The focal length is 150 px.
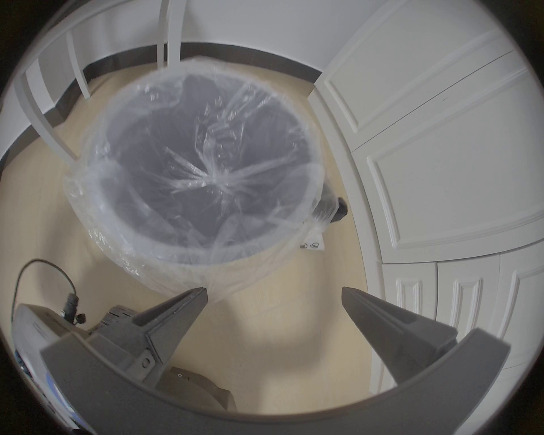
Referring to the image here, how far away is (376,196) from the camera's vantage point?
408 millimetres

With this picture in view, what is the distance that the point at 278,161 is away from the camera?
0.174 metres

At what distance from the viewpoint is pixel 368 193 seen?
1.418 feet

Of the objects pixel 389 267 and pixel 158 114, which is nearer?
pixel 158 114

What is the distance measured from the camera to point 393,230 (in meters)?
0.373

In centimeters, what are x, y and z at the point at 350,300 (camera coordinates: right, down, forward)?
(4.9, 5.1, 7.8)

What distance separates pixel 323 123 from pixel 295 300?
689 mm

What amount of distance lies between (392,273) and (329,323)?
26.6 centimetres

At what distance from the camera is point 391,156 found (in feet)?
1.104

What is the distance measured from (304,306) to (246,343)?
0.603ft

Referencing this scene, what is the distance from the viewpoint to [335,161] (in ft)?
1.806

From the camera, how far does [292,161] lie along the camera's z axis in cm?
16.2

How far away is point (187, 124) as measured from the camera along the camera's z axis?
14.8cm

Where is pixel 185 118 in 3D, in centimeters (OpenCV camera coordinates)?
(-11.0, -12.9, 14.7)

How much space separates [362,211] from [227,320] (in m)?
0.538

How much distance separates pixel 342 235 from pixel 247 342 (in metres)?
0.437

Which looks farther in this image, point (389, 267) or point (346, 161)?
point (346, 161)

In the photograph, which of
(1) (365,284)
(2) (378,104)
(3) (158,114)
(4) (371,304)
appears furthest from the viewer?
(1) (365,284)

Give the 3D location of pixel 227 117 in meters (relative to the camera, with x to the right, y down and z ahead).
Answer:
(-0.061, -0.140, 0.171)

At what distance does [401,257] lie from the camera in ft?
1.159

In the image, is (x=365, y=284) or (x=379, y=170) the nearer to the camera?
(x=379, y=170)

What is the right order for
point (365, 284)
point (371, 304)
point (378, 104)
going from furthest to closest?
1. point (365, 284)
2. point (378, 104)
3. point (371, 304)

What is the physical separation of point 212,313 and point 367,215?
552 mm
